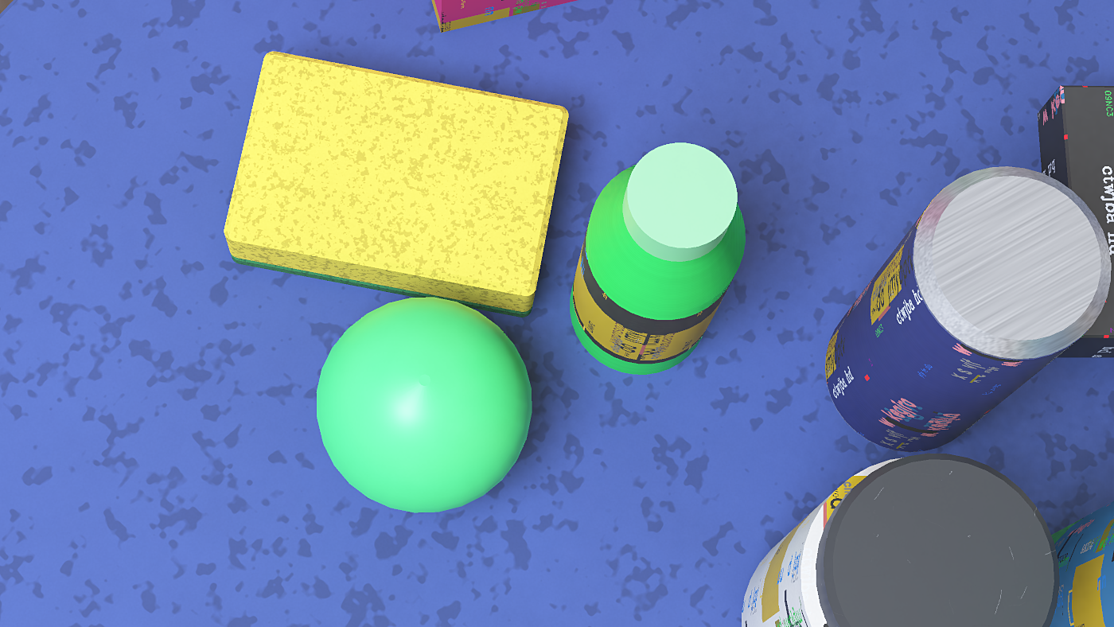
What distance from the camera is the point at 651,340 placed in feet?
2.07

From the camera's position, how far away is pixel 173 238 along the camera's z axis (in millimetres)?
677

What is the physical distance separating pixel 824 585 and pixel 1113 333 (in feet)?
0.58

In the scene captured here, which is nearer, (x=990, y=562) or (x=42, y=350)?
(x=990, y=562)

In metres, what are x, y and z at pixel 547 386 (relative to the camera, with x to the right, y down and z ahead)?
(-0.003, 0.023, 0.672)

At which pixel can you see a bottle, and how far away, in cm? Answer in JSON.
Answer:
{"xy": [657, 259], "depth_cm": 58.0}

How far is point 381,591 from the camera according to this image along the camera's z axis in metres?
0.65

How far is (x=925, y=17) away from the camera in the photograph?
2.340ft

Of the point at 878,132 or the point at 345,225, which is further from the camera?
the point at 878,132

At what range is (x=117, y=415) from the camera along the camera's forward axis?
2.169ft

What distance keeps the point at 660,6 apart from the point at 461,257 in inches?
4.79

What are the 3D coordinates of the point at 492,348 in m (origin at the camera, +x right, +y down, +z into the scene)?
(-0.019, 0.010, 0.617)

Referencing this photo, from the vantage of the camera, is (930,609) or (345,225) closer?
(930,609)

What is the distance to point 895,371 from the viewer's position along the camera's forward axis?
0.60 metres

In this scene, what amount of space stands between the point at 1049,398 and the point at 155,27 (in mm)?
317

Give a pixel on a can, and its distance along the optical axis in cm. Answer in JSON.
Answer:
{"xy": [967, 308], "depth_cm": 54.7}

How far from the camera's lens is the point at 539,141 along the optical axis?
2.174ft

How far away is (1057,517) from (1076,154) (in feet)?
0.38

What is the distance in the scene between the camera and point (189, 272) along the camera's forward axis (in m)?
0.67
